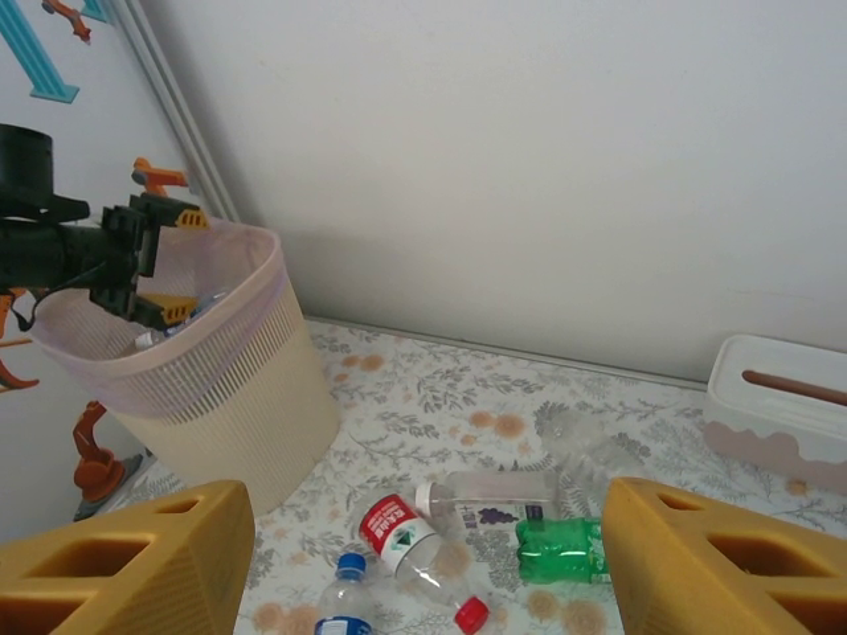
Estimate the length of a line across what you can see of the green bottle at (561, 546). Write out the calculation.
True size ≈ 5.6 cm
Edges: (561, 521), (563, 581)
Size in pixels = √((563 − 561)² + (581 − 521)²) = 60 px
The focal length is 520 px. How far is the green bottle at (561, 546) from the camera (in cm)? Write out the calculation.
Distance from the camera = focal length × true size / size in pixels = 520 × 5.6 / 60 = 48.5 cm
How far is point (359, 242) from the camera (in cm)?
89.0
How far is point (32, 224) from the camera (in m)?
0.423
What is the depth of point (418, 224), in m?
0.799
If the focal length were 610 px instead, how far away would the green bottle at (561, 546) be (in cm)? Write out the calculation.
Distance from the camera = focal length × true size / size in pixels = 610 × 5.6 / 60 = 56.9 cm
